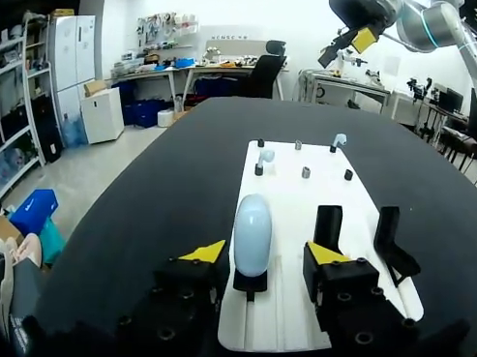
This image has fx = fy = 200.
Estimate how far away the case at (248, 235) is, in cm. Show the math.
Real size ≈ 2.1 cm
Edge pixels: (234, 235), (271, 235)
Size in pixels = 271 − 234 = 37 px
Distance from the camera = focal length × real size ÷ size in pixels = 200 × 2.1 ÷ 37 = 11.4 cm
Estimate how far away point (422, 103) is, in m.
2.19
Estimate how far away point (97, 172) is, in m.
1.42
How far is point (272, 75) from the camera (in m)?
1.94
